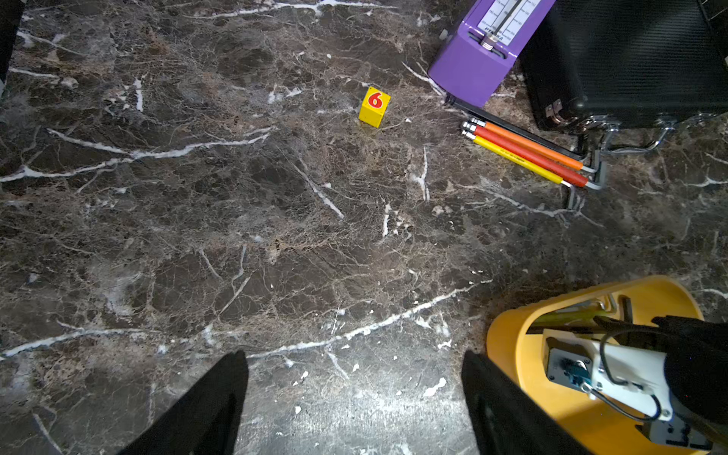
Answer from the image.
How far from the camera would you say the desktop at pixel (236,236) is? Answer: About 0.28 m from the camera.
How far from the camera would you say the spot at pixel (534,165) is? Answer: About 0.36 m from the camera.
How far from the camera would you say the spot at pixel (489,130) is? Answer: About 0.35 m from the camera.
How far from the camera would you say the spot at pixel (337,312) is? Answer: About 0.28 m from the camera.
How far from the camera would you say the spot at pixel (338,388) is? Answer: About 0.27 m from the camera.
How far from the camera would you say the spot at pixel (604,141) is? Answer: About 0.39 m from the camera.
